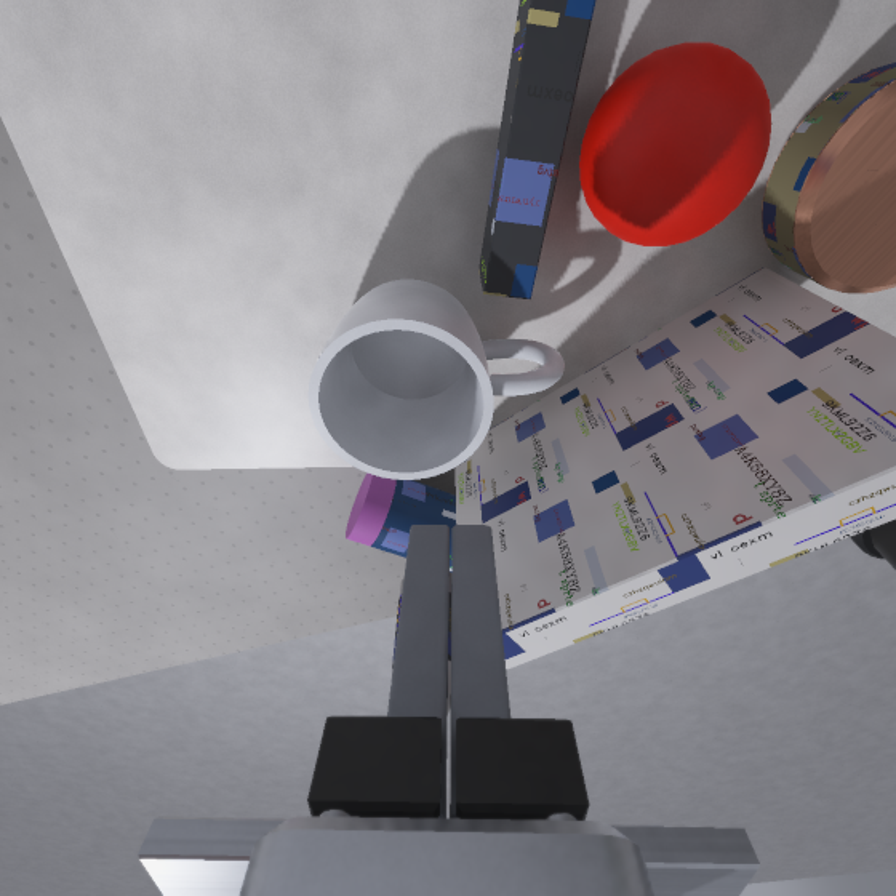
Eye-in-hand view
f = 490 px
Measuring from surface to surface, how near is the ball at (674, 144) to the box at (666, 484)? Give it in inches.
2.0
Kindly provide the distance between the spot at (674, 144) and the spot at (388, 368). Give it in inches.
6.6
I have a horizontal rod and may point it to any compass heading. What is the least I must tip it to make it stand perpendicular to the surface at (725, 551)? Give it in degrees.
89
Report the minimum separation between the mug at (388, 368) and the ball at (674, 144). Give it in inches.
2.2
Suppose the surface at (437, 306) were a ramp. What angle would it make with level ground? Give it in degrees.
88
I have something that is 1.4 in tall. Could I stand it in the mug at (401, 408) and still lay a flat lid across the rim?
yes
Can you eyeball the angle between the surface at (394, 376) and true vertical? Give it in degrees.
90
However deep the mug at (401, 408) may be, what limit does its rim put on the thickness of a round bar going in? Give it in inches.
2.8
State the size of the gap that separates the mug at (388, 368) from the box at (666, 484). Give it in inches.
1.2
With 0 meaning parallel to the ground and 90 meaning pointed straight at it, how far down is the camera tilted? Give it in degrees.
55
